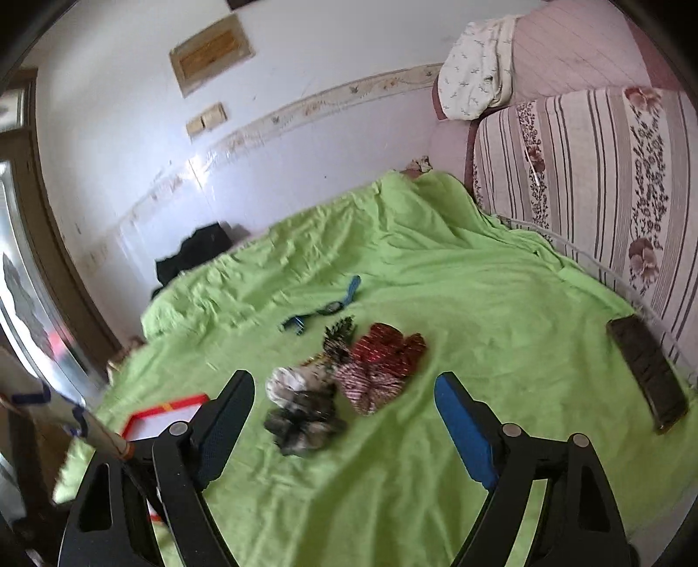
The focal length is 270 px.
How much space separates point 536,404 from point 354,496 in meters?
0.207

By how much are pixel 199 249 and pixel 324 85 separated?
0.731m

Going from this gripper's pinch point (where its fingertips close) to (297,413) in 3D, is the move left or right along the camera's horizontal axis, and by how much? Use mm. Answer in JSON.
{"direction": "left", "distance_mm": 59}

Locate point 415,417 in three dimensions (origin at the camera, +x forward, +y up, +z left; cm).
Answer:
(27.9, -13.4, -8.1)

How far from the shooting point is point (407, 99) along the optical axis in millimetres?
735

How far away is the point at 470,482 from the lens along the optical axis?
18.0 cm

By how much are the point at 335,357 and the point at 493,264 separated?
324 millimetres

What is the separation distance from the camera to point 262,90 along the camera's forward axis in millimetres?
706

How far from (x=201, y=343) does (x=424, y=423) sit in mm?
642

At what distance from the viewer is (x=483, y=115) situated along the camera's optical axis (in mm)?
460

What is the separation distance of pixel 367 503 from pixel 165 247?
1.157 meters

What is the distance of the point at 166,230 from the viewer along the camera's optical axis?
0.909 metres

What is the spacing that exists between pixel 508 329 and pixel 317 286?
1.473 feet

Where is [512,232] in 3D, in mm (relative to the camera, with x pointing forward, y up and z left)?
(468, 142, -352)

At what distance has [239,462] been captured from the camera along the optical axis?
0.304m

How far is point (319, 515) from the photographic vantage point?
0.198m

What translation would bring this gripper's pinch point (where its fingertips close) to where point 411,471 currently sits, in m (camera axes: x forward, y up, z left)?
(0.090, -0.132, -0.064)

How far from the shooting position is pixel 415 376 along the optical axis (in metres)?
0.332

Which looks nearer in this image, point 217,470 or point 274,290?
point 217,470

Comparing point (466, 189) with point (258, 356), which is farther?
point (466, 189)

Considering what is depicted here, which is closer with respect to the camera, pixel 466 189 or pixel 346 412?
pixel 346 412

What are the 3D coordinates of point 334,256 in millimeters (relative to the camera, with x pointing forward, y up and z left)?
(642, 106, 24)

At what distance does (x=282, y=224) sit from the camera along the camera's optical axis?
693mm

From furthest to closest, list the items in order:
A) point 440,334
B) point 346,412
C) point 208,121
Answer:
point 208,121, point 440,334, point 346,412

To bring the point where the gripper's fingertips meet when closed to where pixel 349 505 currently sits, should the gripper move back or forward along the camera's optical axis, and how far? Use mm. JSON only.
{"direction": "forward", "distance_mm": 77}

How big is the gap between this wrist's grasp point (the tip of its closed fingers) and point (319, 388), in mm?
228

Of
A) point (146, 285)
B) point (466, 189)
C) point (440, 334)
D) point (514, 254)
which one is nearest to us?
point (440, 334)
